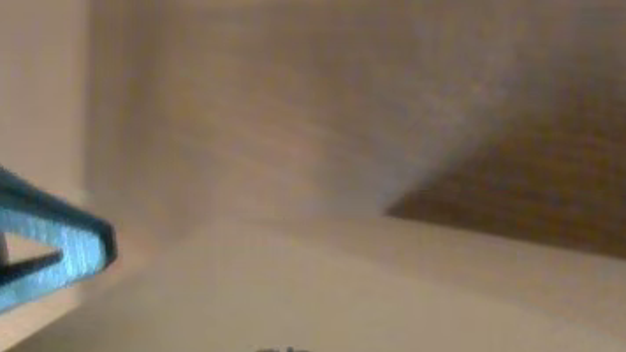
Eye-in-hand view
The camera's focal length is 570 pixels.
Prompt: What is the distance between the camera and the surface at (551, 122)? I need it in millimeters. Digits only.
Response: 239

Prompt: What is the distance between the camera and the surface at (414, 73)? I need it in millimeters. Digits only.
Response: 300

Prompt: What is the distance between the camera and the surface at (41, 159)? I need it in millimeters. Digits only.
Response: 794

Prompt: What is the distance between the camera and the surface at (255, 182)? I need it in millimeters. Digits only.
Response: 435

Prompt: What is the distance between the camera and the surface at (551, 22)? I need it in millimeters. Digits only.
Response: 237

